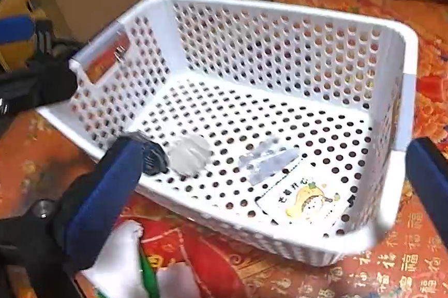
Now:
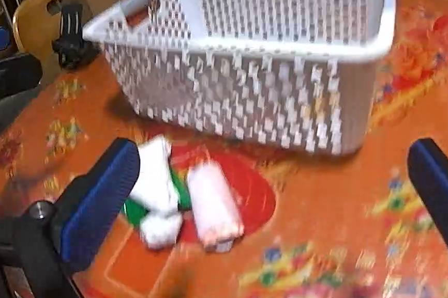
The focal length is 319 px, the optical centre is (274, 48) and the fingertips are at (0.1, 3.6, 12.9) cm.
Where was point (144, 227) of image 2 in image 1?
out of view
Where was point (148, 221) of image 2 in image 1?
out of view
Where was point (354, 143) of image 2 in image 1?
[336, 254]
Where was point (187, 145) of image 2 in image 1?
[159, 223]
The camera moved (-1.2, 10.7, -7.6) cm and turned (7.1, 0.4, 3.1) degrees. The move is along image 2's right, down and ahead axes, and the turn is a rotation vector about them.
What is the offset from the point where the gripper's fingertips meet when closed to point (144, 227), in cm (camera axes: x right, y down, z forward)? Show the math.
In image 1: out of view, so can't triangulate
Estimated depth: about 20.6 cm
Right of the camera: about -10.2 cm
Down from the camera: about 14.1 cm
Offset = (right, down, depth) - fingertips = (-10.2, 14.1, 20.6) - (0.1, 3.6, 12.9) = (-10.3, 10.5, 7.7) cm
Is that point where the fingertips would close? no
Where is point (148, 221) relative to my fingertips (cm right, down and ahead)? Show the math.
In image 1: out of view, so can't triangulate
Estimated depth: about 21.0 cm
Right of the camera: about -9.9 cm
Down from the camera: about 13.7 cm
Offset = (right, down, depth) - fingertips = (-9.9, 13.7, 21.0) - (0.1, 3.6, 12.9) = (-10.0, 10.1, 8.1) cm
Is that point where the fingertips would close? no
